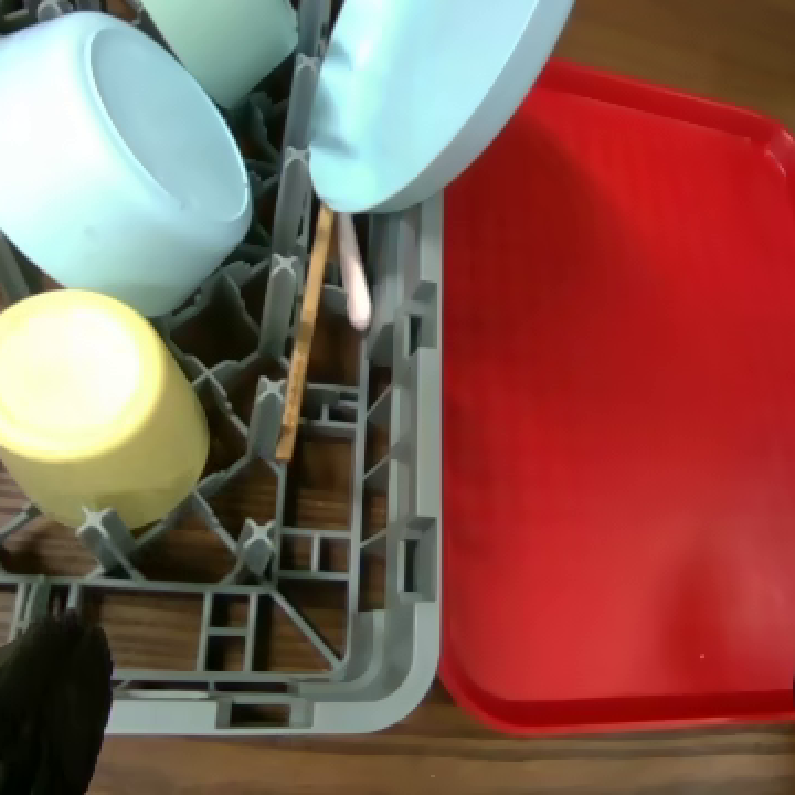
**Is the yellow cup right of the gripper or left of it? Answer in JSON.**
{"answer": "left"}

